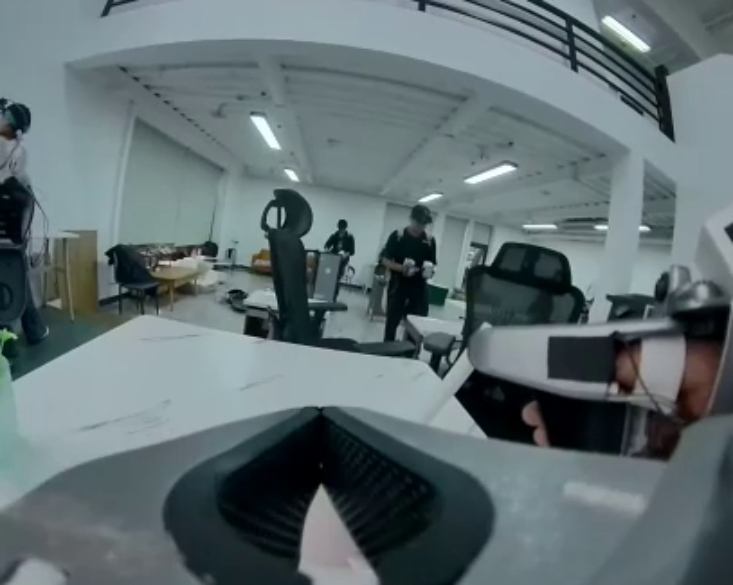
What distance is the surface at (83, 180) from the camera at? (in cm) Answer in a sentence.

From the lens, the surface at (83, 180) is about 178.4 centimeters away.

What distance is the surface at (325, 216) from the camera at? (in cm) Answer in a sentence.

From the lens, the surface at (325, 216) is about 519.9 centimeters away.

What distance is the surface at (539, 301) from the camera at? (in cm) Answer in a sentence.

From the lens, the surface at (539, 301) is about 114.3 centimeters away.

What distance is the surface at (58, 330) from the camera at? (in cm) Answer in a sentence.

From the lens, the surface at (58, 330) is about 131.0 centimeters away.

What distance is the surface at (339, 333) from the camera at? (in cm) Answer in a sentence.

From the lens, the surface at (339, 333) is about 373.5 centimeters away.

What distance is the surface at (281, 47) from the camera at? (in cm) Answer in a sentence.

From the lens, the surface at (281, 47) is about 144.6 centimeters away.

